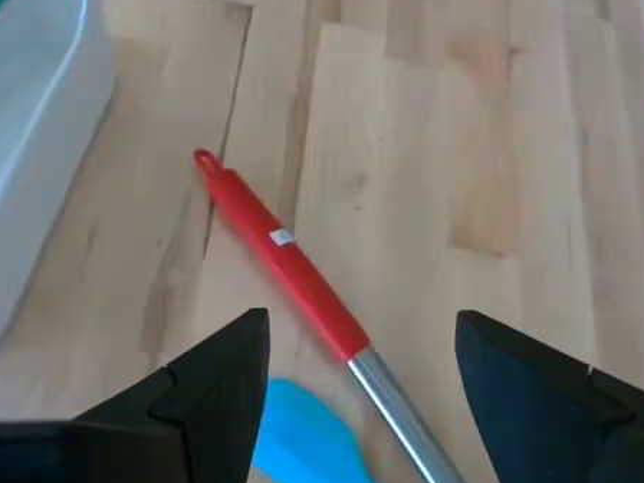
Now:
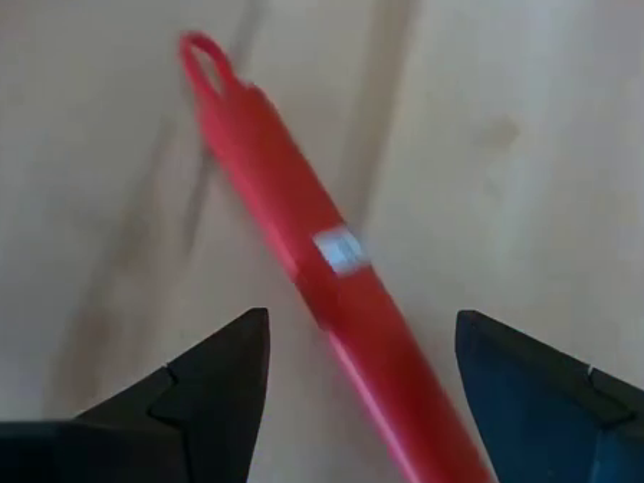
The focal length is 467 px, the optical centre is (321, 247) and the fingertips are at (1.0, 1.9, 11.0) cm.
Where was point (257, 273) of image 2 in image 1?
[244, 264]
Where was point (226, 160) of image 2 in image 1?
[221, 206]
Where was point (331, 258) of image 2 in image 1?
[278, 241]
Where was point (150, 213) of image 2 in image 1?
[182, 237]
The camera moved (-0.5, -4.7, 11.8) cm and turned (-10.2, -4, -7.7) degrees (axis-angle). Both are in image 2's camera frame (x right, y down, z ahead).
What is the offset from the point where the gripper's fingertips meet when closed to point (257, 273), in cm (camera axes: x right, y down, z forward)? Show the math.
Same point in image 1: (244, 264)
Lens distortion: small
Corrected for the turn = (244, 264) rotated by (10.2, 4, 7.7) degrees = (281, 172)
Shift in y = 172 - 273 = -101 px
Pixels from centre = 172 - 247 = -75 px
Depth = (focal length × move down - pixels from centre × move ahead) / shift = (467 × (-4.7) - (-75) × 11.8) / (-101) = (-2194.9 - (-885)) / (-101) = -1309.9 / (-101) = 13.0 cm
Right of the camera = (x - centre x) × depth / focal length = (257 - 321) × 13.0 / 467 = -1.8 cm
Down from the camera = (y - centre y) × depth / focal length = (273 - 247) × 13.0 / 467 = 0.7 cm
From the fingertips = (right, down, depth) - fingertips = (-1.8, 0.7, 13.0) - (1.0, 1.9, 11.0) = (-2.8, -1.2, 2.0) cm
Between the fingers? no
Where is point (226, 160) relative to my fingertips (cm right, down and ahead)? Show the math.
Same point in image 1: (221, 206)
Lens distortion: small
Corrected for the turn = (221, 206) rotated by (10.2, 4, 7.7) degrees = (264, 110)
Shift in y = 110 - 160 = -50 px
Pixels from centre = 110 - 247 = -137 px
Depth = (focal length × move down - pixels from centre × move ahead) / shift = (467 × (-4.7) - (-137) × 11.8) / (-50) = (-2194.9 - (-1616.6)) / (-50) = -578.3 / (-50) = 11.6 cm
Right of the camera = (x - centre x) × depth / focal length = (226 - 321) × 11.6 / 467 = -2.4 cm
Down from the camera = (y - centre y) × depth / focal length = (160 - 247) × 11.6 / 467 = -2.2 cm
From the fingertips = (right, down, depth) - fingertips = (-2.4, -2.2, 11.6) - (1.0, 1.9, 11.0) = (-3.4, -4.1, 0.6) cm
Between the fingers? no
